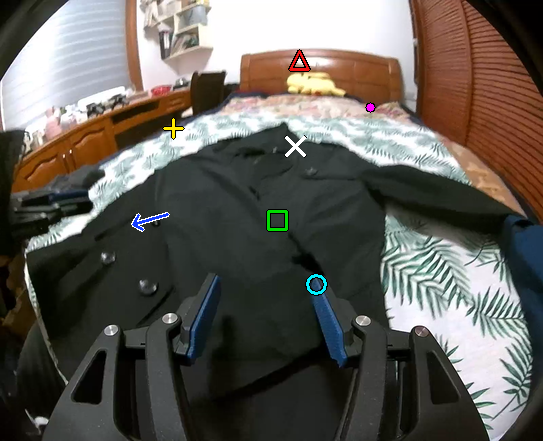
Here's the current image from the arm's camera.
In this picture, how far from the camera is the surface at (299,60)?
1392 millimeters
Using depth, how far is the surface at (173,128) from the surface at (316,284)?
1180 millimeters
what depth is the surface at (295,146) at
474 millimeters
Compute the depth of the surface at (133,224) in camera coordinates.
274 millimeters
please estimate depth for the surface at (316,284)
105 millimeters
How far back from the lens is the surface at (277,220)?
254 millimeters
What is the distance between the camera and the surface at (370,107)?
1210 millimeters
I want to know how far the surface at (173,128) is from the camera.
985 millimeters
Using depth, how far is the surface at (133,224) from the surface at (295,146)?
388 millimeters
